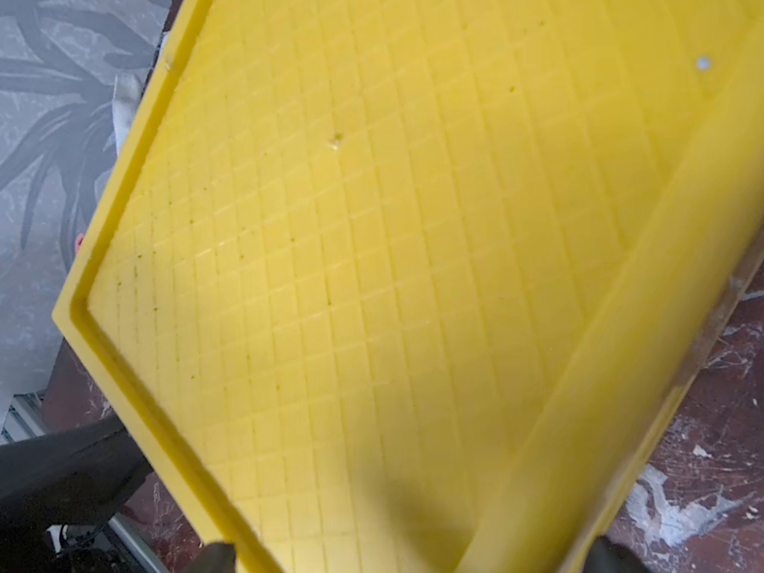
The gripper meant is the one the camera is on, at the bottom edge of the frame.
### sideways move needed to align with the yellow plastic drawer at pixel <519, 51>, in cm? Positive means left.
-2.3

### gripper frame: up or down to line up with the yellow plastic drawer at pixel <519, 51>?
up

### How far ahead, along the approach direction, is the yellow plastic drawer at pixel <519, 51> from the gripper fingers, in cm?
5.7

